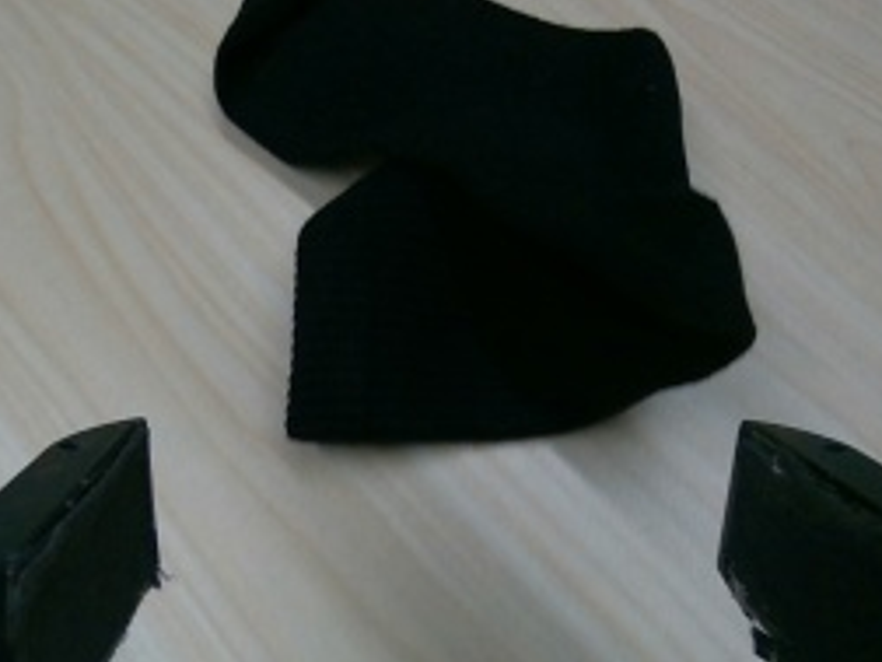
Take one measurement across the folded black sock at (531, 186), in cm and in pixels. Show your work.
Actual size ≈ 10.4 cm
Opposite edges: (300, 236), (683, 154)
Size in the image = √((683 - 300)² + (236 - 154)²) = 392 px
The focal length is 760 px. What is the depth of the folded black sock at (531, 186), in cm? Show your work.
Distance from the camera = focal length · actual size / size in the image = 760 · 10.4 / 392 = 20.2 cm
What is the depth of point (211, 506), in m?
0.19
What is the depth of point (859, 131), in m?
0.20
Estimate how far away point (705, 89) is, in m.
0.21
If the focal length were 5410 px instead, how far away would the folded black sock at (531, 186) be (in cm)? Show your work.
Distance from the camera = focal length · actual size / size in the image = 5410 · 10.4 / 392 = 143.5 cm
